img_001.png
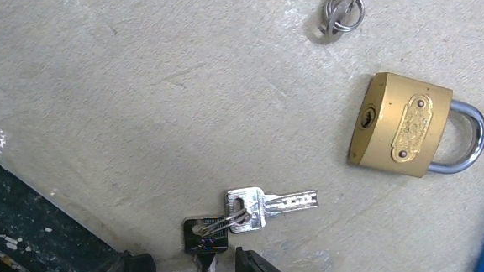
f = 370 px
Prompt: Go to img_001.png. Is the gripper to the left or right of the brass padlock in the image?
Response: left

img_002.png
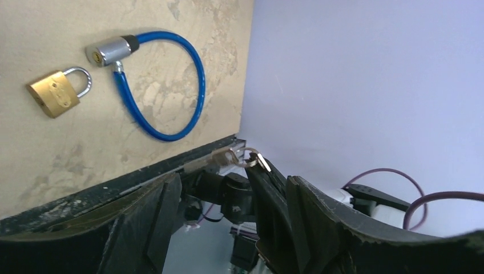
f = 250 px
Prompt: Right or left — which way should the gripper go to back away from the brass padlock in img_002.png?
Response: right

